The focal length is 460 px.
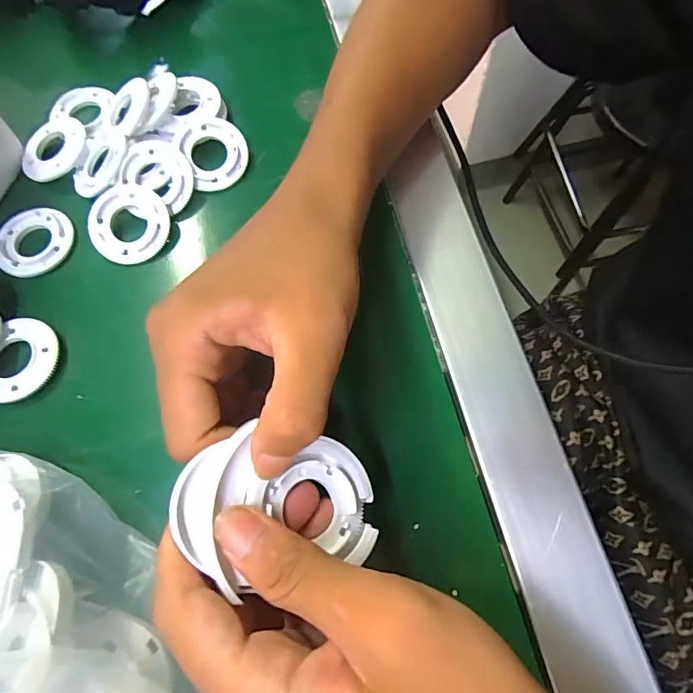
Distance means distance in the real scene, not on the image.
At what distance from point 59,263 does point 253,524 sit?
19.4cm

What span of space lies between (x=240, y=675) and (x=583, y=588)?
0.15 meters

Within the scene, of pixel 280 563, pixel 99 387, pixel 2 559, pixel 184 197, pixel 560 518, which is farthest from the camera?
pixel 184 197

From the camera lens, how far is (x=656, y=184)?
2.750ft

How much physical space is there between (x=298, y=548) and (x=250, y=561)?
0.048ft

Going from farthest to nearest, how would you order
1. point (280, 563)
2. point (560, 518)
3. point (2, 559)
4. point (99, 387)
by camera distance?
point (99, 387) → point (560, 518) → point (2, 559) → point (280, 563)

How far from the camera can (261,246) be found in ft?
0.54

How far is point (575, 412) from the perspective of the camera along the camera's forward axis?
34.0 centimetres

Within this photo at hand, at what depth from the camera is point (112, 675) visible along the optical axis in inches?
5.84

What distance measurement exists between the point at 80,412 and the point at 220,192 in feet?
0.46

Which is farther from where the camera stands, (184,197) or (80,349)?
(184,197)

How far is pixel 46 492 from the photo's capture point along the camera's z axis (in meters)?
0.18

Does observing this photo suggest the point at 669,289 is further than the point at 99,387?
Yes

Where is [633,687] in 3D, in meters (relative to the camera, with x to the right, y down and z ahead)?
(0.111, 0.132, 0.178)

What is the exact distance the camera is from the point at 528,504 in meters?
0.20

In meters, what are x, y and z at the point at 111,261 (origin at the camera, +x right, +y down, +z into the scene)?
(-0.128, -0.046, 0.250)

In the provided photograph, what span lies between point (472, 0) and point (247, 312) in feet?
0.70

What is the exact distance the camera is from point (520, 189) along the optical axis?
1.32 meters

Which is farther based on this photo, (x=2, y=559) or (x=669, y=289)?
(x=669, y=289)

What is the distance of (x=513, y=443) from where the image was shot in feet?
0.68

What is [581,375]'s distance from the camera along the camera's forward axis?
362 millimetres

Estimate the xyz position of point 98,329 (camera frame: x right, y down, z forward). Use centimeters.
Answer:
(-12.9, -0.9, 23.8)

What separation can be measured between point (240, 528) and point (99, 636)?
0.09 m
